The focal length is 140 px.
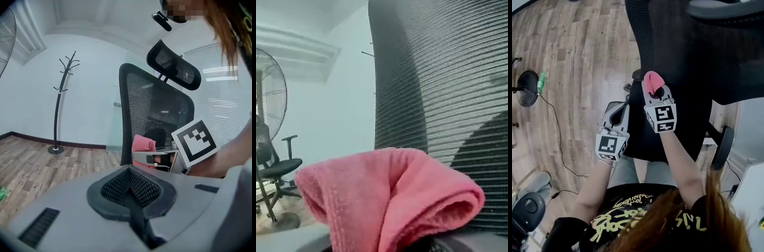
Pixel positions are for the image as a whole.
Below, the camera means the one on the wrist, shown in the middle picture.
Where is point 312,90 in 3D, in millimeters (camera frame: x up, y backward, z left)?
(634, -2331, 1186)

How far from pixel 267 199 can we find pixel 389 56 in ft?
5.033

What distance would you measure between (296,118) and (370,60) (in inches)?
56.10

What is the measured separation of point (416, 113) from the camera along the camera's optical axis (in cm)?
12.3

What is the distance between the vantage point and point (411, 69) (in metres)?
0.136

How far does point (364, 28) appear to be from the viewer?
1833mm

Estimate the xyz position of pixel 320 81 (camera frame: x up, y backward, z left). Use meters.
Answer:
(0.810, -2.441, 1.100)

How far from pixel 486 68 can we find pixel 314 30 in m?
2.879

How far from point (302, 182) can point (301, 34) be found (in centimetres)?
228.1

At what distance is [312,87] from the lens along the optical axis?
92.05 inches

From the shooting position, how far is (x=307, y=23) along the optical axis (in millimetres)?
2021

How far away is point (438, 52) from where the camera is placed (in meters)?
0.122

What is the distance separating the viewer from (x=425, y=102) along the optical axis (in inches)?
4.71

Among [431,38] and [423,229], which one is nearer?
[423,229]

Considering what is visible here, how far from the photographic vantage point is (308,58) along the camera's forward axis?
2238mm

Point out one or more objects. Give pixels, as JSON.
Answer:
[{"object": "pink cloth", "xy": [390, 189]}]

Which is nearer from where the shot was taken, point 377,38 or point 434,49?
point 434,49

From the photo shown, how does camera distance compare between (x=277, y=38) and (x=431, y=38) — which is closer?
(x=431, y=38)
